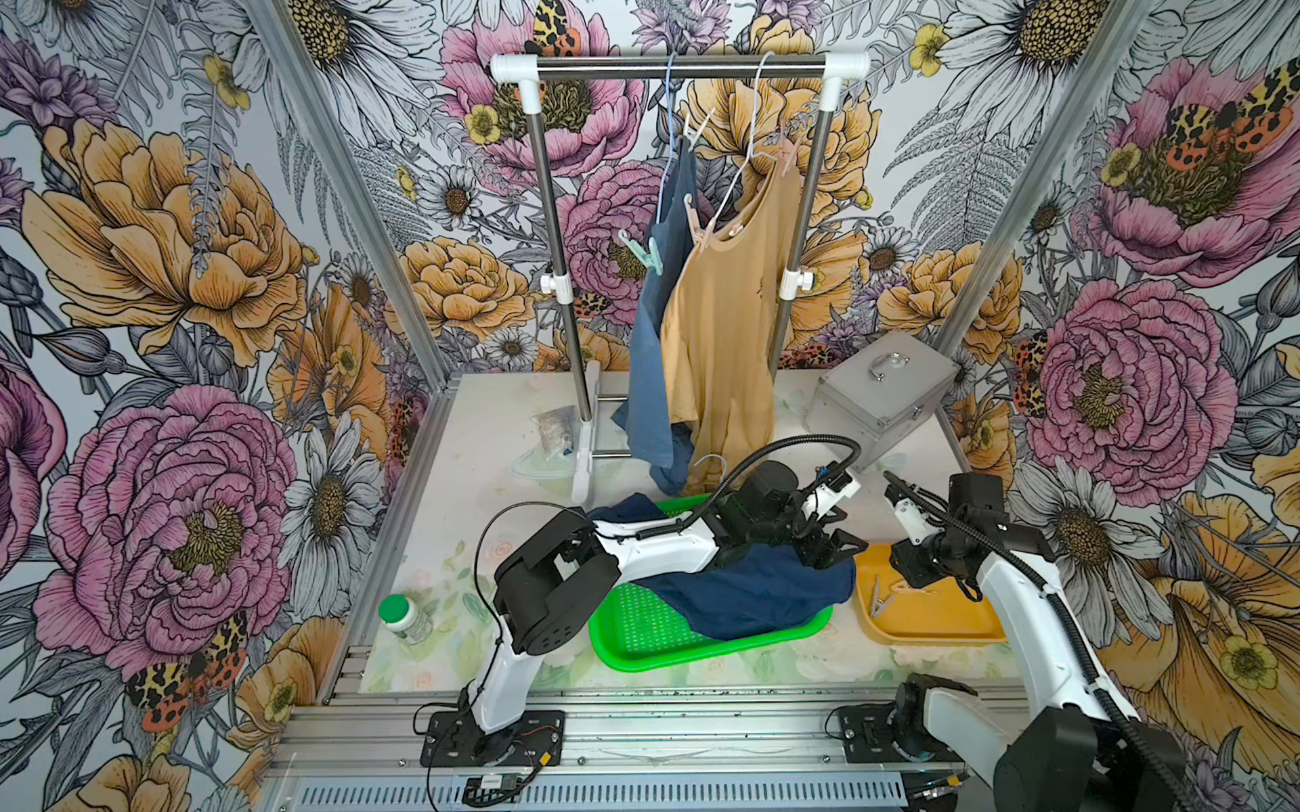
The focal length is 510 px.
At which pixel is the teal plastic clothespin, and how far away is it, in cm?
(651, 258), 63.0 cm
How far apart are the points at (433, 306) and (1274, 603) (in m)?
1.387
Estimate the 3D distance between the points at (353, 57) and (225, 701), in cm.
92.5
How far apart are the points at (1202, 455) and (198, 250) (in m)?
1.264
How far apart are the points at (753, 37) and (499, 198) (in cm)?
49.9
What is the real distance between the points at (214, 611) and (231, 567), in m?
0.055
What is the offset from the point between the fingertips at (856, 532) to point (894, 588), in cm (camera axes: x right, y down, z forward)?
10.2, 11.9, 9.9
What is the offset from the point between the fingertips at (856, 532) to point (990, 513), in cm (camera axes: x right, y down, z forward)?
11.3, -5.6, -14.8
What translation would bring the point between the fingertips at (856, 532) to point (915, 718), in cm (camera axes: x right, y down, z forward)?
3.2, 21.7, -12.0
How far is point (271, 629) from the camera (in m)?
0.737
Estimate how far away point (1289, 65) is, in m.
0.556
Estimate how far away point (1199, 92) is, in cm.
64.8
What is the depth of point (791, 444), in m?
0.616
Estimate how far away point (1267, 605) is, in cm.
57.7
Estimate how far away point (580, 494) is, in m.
0.984
